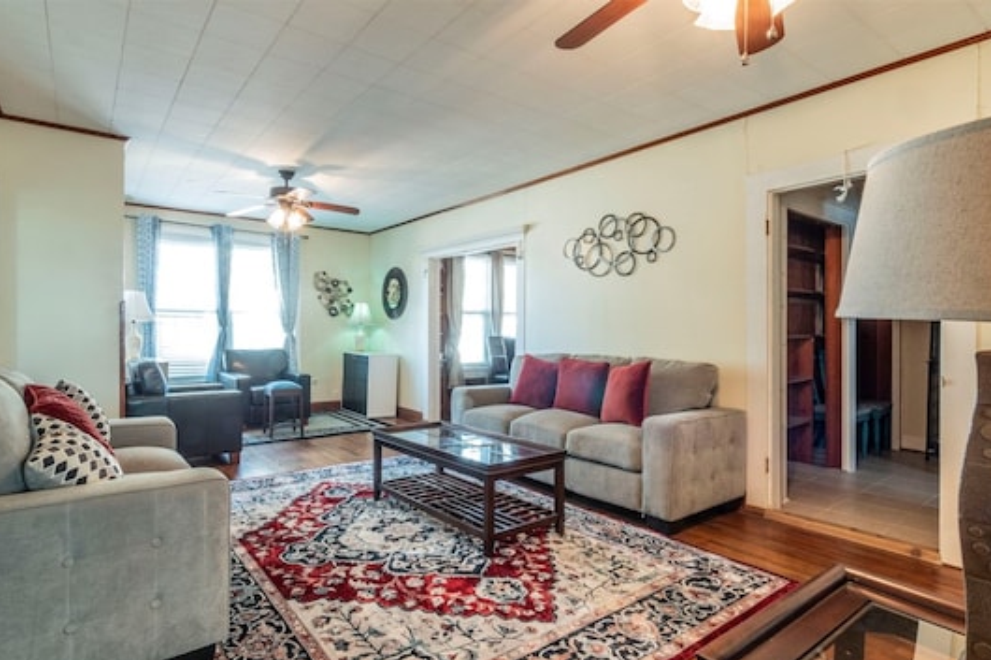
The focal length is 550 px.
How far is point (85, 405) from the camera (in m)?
2.716
